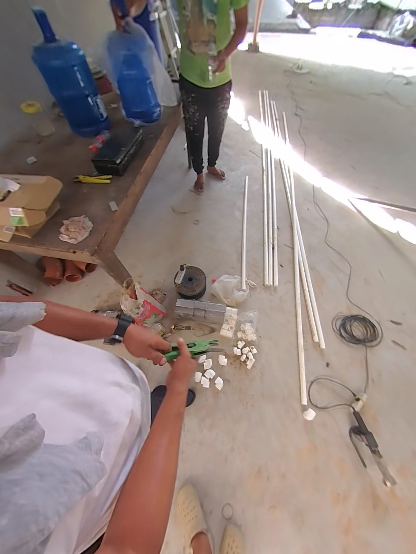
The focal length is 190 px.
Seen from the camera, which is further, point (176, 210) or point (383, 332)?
point (176, 210)

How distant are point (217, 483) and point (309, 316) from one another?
1.18m

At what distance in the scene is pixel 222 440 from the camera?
3.769 ft

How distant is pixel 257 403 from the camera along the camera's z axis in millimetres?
1221

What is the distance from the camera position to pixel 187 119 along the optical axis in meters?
1.60

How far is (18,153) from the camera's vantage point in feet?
3.90

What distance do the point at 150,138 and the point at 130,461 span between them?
60.41 inches

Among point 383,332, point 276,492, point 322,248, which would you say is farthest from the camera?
point 322,248

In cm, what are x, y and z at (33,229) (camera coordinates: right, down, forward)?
(-72.0, -19.9, 78.4)

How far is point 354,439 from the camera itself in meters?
1.11

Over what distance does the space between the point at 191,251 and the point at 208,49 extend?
143.7cm

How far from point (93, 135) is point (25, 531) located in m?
1.60

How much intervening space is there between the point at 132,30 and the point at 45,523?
168.9cm

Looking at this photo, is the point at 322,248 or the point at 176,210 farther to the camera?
the point at 176,210

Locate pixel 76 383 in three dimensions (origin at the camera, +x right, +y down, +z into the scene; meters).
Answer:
(-0.190, 0.154, 0.276)

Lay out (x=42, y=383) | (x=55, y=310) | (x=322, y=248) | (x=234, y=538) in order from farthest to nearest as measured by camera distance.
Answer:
(x=322, y=248)
(x=234, y=538)
(x=55, y=310)
(x=42, y=383)

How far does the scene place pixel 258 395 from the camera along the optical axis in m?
1.24

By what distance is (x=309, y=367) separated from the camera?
4.346 ft

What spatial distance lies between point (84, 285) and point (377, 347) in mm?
2330

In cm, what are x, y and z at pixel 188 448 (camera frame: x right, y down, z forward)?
(-11.7, 102.9, 114.2)

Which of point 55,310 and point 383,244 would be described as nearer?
point 55,310

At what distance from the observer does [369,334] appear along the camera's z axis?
141.4cm

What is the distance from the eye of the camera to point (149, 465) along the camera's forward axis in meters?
0.34
